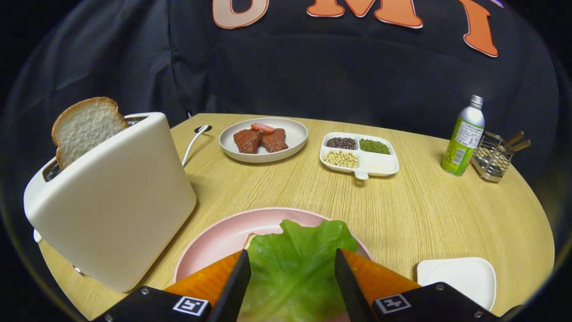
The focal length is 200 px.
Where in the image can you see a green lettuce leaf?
(293,278)

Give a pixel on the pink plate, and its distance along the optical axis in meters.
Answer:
(212, 243), 0.215 meters

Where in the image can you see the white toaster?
[113,200]

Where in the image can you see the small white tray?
(459, 278)

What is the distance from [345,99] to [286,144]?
33.5 centimetres

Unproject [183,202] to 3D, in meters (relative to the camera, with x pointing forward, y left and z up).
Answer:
(0.253, 0.143, -0.064)

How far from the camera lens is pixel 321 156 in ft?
1.330

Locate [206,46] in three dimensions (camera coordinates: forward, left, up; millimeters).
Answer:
(722, 358, 586)

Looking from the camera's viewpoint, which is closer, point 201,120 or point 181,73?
point 201,120

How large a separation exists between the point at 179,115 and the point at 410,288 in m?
1.034

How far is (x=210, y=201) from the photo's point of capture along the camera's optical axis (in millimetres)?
315

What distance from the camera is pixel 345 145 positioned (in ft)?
1.502

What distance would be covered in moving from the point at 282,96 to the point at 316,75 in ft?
0.526

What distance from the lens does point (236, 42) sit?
66.8cm

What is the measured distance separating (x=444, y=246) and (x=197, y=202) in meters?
0.397

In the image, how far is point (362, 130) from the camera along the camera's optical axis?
570 millimetres

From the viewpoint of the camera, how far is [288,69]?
0.669 meters

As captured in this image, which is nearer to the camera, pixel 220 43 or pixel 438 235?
pixel 438 235

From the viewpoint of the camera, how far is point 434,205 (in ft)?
0.921

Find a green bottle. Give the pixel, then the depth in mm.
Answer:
(464,137), 301 mm

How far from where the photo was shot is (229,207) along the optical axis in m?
0.304

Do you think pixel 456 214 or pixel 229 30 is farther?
pixel 229 30

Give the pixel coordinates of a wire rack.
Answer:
[496, 156]
